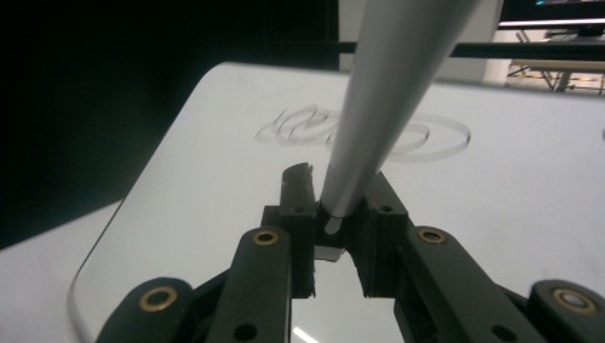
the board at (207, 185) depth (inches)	10.8
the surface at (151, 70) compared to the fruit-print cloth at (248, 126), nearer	Not visible
